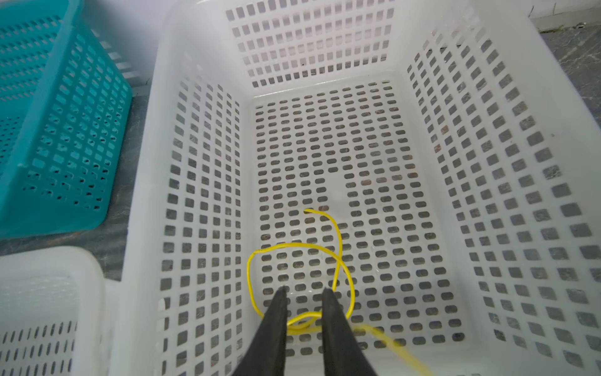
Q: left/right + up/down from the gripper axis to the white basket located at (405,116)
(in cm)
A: Right: 11.6 centimetres and up: 4.2 centimetres.
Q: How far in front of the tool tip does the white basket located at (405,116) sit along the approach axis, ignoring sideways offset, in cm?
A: 17.6 centimetres.
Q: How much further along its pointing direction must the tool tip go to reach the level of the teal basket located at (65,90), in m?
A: 0.162 metres.
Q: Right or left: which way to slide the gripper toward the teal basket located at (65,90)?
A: Left.
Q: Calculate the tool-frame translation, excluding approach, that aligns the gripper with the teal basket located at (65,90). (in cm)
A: Left: 23.1 centimetres and up: 6.8 centimetres.
